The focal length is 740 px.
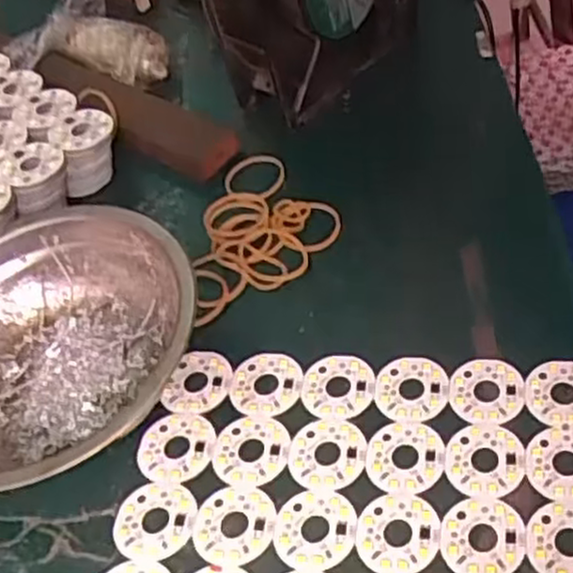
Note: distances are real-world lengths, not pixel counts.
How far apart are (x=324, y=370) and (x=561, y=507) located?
4.42 inches

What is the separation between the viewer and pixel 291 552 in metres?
0.266

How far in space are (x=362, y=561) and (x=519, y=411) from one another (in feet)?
0.280

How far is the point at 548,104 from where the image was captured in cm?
104.2

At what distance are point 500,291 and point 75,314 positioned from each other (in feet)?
0.632

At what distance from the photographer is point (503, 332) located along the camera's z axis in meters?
0.302

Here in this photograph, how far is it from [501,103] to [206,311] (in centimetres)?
19.3

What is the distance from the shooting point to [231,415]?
308mm

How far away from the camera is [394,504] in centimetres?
26.8

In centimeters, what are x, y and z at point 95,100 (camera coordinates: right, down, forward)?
(-9.8, -9.8, 42.4)

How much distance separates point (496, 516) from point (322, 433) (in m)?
0.076

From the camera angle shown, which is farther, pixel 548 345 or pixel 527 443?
pixel 548 345

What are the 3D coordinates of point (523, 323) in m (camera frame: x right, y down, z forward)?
(0.103, 0.016, 0.307)

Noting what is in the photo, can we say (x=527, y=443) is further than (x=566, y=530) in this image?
Yes

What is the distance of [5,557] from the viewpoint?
0.291 metres

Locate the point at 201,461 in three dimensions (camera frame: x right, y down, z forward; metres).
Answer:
(-0.033, 0.070, 0.298)

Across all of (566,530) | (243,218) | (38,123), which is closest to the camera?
(566,530)

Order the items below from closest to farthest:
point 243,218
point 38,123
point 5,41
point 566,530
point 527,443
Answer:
point 566,530, point 527,443, point 243,218, point 38,123, point 5,41

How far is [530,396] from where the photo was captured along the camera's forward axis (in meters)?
0.284

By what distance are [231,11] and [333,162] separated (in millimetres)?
86

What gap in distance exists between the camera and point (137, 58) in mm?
454

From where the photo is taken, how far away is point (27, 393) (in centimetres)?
33.5

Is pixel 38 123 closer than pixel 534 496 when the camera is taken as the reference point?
No
